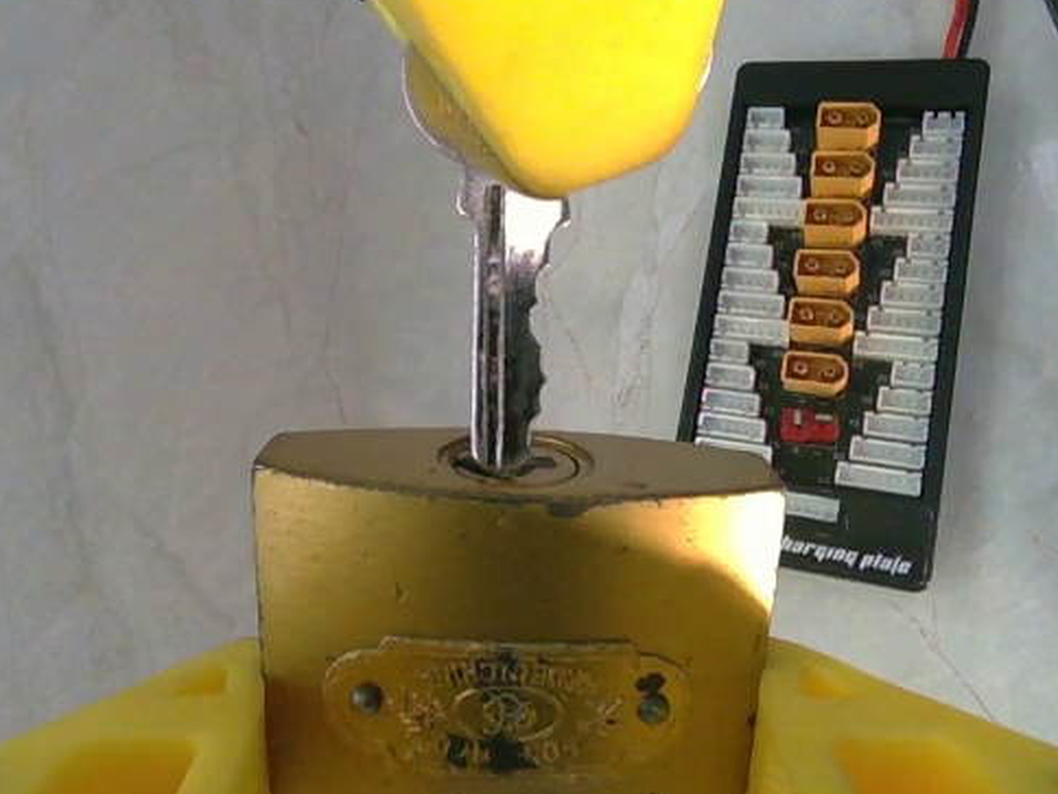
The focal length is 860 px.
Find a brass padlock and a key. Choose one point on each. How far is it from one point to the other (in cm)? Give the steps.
Brass padlock: pixel (510, 666), depth: about 7.2 cm
Key: pixel (514, 224), depth: about 7.7 cm
Offset in the image plane: about 3.8 cm
Depth offset = 7.7 - 7.2 = 0.5 cm
Distance = sqrt(offset in the image plane^2 + depth offset^2) = sqrt(3.8^2 + 0.5^2) = 3.8 cm
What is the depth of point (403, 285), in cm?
29.9
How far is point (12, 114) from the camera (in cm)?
39.7
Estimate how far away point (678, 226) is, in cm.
26.8
